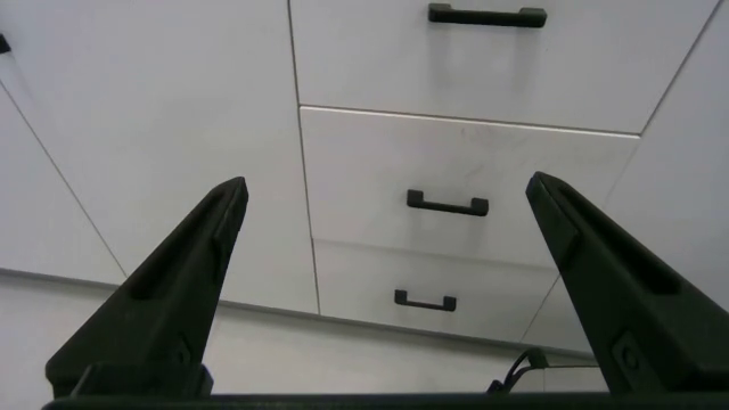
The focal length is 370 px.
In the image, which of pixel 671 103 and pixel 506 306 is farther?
pixel 506 306

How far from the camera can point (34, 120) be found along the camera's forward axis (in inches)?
19.60

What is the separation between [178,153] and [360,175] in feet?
0.818

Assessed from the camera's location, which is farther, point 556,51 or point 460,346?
point 460,346

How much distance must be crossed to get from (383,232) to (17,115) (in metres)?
0.527

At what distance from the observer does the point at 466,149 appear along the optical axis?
17.15 inches

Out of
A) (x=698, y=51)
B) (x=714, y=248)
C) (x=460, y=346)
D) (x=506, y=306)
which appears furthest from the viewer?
(x=460, y=346)

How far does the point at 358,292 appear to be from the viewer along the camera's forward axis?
0.636 metres

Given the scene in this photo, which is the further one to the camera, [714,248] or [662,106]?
[714,248]

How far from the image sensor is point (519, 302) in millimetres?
597

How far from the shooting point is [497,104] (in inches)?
15.66

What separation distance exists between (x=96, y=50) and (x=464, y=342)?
762 millimetres

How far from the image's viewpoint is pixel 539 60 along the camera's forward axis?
364 mm

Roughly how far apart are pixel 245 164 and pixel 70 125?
0.246 m

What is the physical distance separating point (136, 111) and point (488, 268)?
53.0cm

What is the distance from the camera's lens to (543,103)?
15.32 inches

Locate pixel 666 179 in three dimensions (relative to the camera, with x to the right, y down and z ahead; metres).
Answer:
(0.351, -0.038, 0.424)

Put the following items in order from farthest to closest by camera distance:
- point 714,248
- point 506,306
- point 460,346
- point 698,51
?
point 460,346, point 506,306, point 714,248, point 698,51

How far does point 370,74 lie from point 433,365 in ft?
1.880

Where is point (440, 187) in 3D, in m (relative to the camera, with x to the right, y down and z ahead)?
(0.098, -0.032, 0.475)

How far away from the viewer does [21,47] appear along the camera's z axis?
433mm

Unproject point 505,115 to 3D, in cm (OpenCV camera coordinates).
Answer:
(15.5, -10.6, 40.4)

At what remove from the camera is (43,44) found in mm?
427
